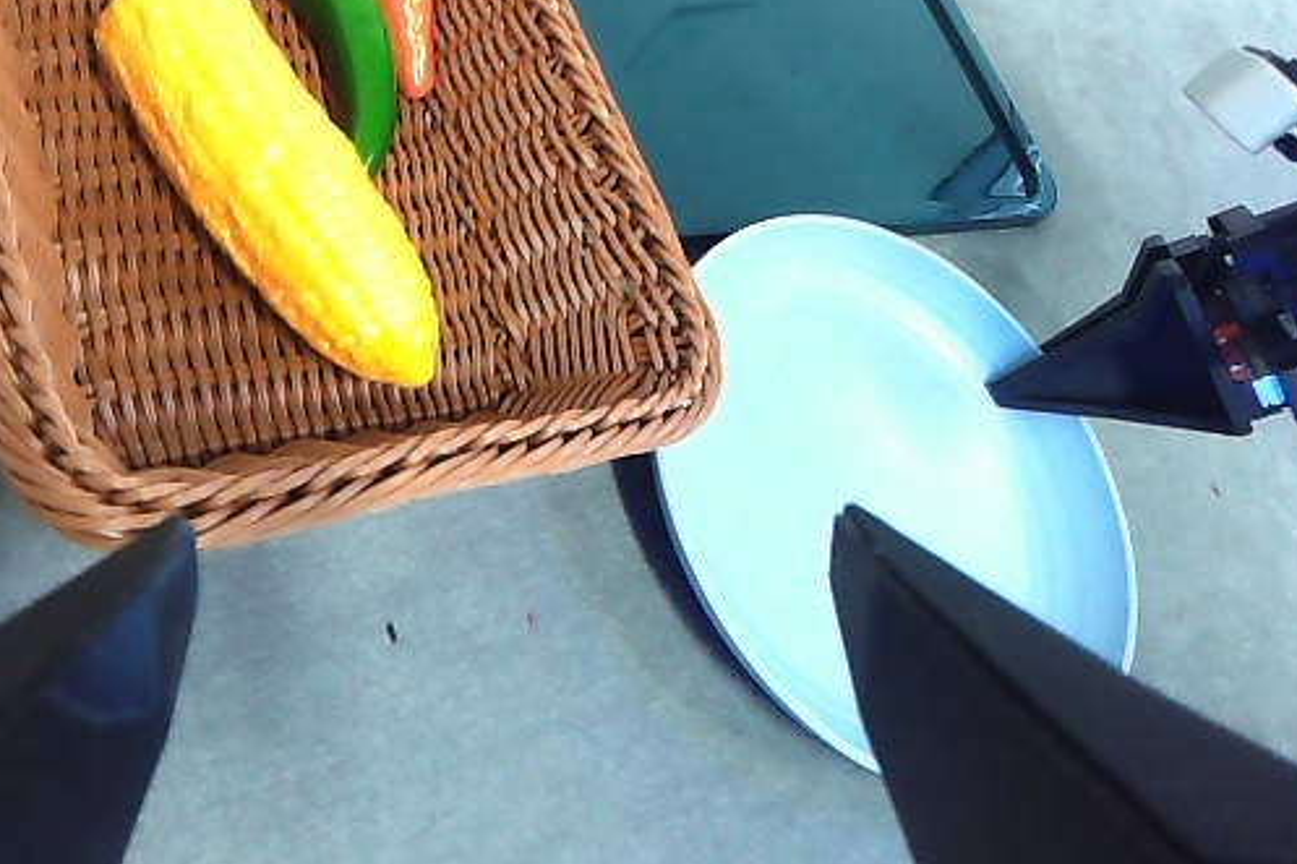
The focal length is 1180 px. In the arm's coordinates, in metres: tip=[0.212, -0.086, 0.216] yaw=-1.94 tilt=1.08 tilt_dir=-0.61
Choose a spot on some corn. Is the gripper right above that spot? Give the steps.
Corn: at (270, 173)
Going straight down, the gripper lands: below the picture
Gap right in the picture: about -0.014 m
Gap up in the picture: about 0.160 m
Picture right, in the arm's axes = (cos(yaw), sin(yaw)) = (cos(-1.94), sin(-1.94)) = (-0.361, -0.933)
Picture up, in the arm's axes = (-sin(yaw), cos(yaw)) = (0.933, -0.361)
Move = gap right * picture right + gap up * picture up = -0.014 * (-0.361, -0.933) + 0.160 * (0.933, -0.361) = (0.154, -0.045) m
Target = tip + move = (0.212, -0.086) + (0.154, -0.045) = (0.366, -0.131) m
Distance to move = sqrt(0.154^2 + (-0.045)^2) = 0.160 m
Lined up (within 0.02 m)? 0.160 >= 0.02, so no
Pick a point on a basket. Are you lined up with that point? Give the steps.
Basket: at (147, 390)
Going straight down, the gripper lands: below the picture
Gap right in the picture: about -0.028 m
Gap up in the picture: about 0.115 m
Picture right, in the arm's axes = (cos(yaw), sin(yaw)) = (cos(-1.94), sin(-1.94)) = (-0.361, -0.933)
Picture up, in the arm's axes = (-sin(yaw), cos(yaw)) = (0.933, -0.361)
Move = gap right * picture right + gap up * picture up = -0.028 * (-0.361, -0.933) + 0.115 * (0.933, -0.361) = (0.117, -0.015) m
Target = tip + move = (0.212, -0.086) + (0.117, -0.015) = (0.329, -0.101) m
Distance to move = sqrt(0.117^2 + (-0.015)^2) = 0.118 m
Lined up (within 0.02 m)? 0.118 >= 0.02, so no
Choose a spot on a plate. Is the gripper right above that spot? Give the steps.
Plate: at (867, 348)
Going straight down, the gripper lands: below the picture
Gap right in the picture: about 0.236 m
Gap up in the picture: about 0.208 m
Picture right, in the arm's axes = (cos(yaw), sin(yaw)) = (cos(-1.94), sin(-1.94)) = (-0.361, -0.933)
Picture up, in the arm's axes = (-sin(yaw), cos(yaw)) = (0.933, -0.361)
Move = gap right * picture right + gap up * picture up = 0.236 * (-0.361, -0.933) + 0.208 * (0.933, -0.361) = (0.109, -0.295) m
Target = tip + move = (0.212, -0.086) + (0.109, -0.295) = (0.321, -0.381) m
Distance to move = sqrt(0.109^2 + (-0.295)^2) = 0.314 m
Lined up (within 0.02 m)? 0.314 >= 0.02, so no
